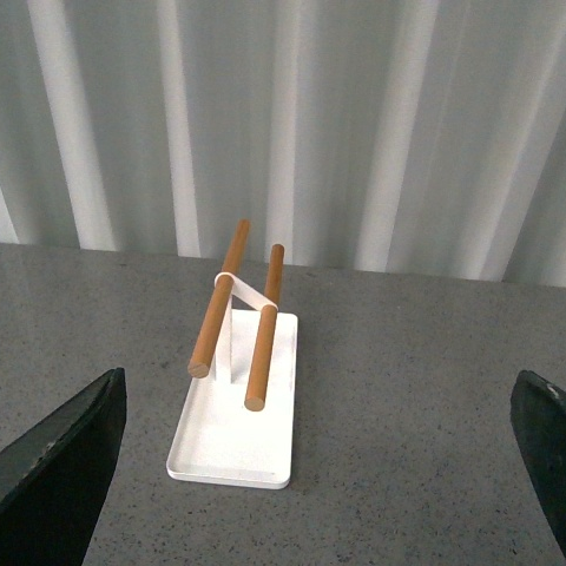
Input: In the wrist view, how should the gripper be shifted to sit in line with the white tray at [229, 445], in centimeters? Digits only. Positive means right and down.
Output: -4.7, 26.4
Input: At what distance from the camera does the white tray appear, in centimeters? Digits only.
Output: 42.5
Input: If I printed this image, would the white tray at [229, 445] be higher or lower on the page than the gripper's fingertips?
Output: lower
